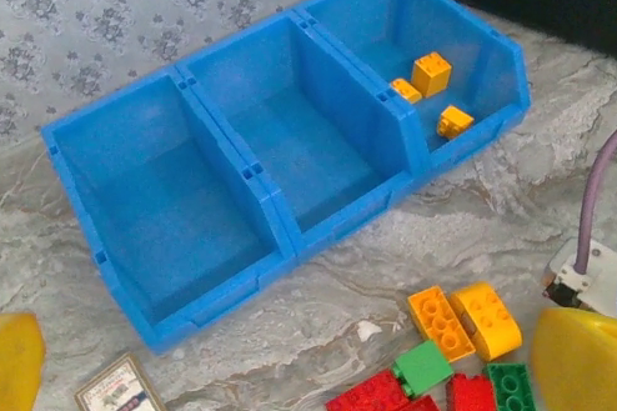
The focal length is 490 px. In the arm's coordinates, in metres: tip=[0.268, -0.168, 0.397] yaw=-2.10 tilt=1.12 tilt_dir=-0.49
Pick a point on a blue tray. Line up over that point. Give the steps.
Blue tray: pixel (250, 154)
Going straight down, the gripper lands: below the image
Error right in the image ≈ -0.052 m
Error up in the image ≈ 0.251 m
Image right, in the arm's axes = (cos(yaw), sin(yaw)) = (cos(-2.10), sin(-2.10)) = (-0.505, -0.863)
Image up, in the arm's axes = (-sin(yaw), cos(yaw)) = (0.863, -0.505)
Move = error right × image right + error up × image up = -0.052 × (-0.505, -0.863) + 0.251 × (0.863, -0.505) = (0.243, -0.082) m
Goal = tip + move = (0.268, -0.168) + (0.243, -0.082) = (0.511, -0.250) m
Distance to move = √(0.243² + (-0.082)²) = 0.256 m
Lined up before the move (within 0.02 m)? 0.256 ≥ 0.02, so no
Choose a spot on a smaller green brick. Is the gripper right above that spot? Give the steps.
Smaller green brick: pixel (419, 369)
Going straight down, the gripper lands: below the image
Error right in the image ≈ 0.086 m
Error up in the image ≈ 0.083 m
Image right, in the arm's axes = (cos(yaw), sin(yaw)) = (cos(-2.10), sin(-2.10)) = (-0.505, -0.863)
Image up, in the arm's axes = (-sin(yaw), cos(yaw)) = (0.863, -0.505)
Move = error right × image right + error up × image up = 0.086 × (-0.505, -0.863) + 0.083 × (0.863, -0.505) = (0.028, -0.116) m
Goal = tip + move = (0.268, -0.168) + (0.028, -0.116) = (0.296, -0.284) m
Distance to move = √(0.028² + (-0.116)²) = 0.119 m
Lined up (within 0.02 m)? 0.119 ≥ 0.02, so no
